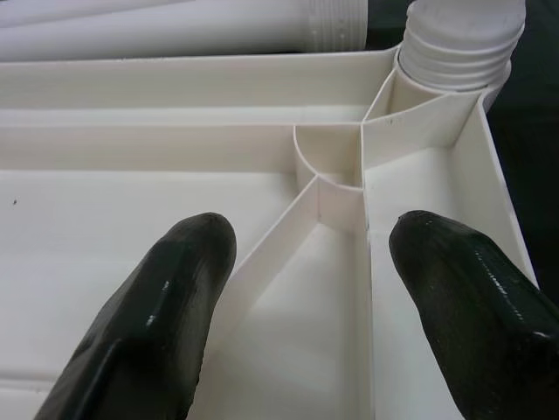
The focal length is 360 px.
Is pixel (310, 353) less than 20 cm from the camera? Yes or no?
Yes
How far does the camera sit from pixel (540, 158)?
I'd say 16.4 cm.
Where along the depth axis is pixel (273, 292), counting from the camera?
Looks like 14.6 cm.
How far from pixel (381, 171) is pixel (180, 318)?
roughly 14.1 cm
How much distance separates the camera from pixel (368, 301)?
Roughly 12.5 cm.
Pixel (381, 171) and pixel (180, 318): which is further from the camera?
Pixel (381, 171) lies farther out.
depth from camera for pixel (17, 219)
Looks like 18.6 cm.
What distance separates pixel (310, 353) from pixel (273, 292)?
About 2.9 cm, straight-line.
